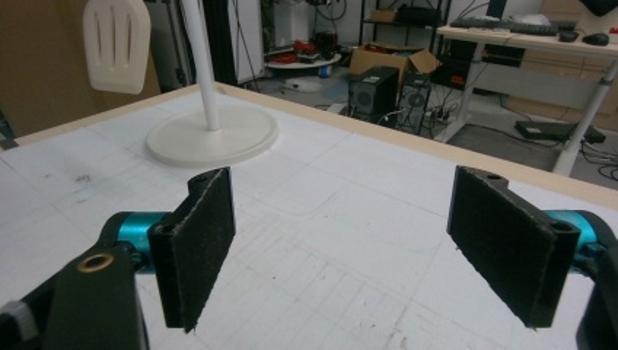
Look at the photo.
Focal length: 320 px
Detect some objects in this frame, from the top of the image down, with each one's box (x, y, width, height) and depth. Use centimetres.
white slotted spatula: [83, 0, 67, 93]; 28.0 cm
cardboard box: [0, 0, 160, 136]; 145.1 cm
black metal shelf: [359, 0, 93, 52]; 286.9 cm
white utensil stand: [146, 0, 132, 169]; 50.0 cm
black keyboard: [450, 18, 124, 18]; 133.4 cm
white desk: [436, 26, 182, 150]; 153.5 cm
black computer mouse: [558, 31, 21, 11]; 122.1 cm
black computer mouse: [582, 34, 27, 13]; 116.0 cm
cardboard box: [350, 42, 90, 44]; 245.2 cm
black computer tower: [348, 66, 51, 61]; 171.3 cm
black computer tower: [398, 71, 33, 65]; 170.7 cm
white desk: [0, 86, 618, 264]; 32.5 cm

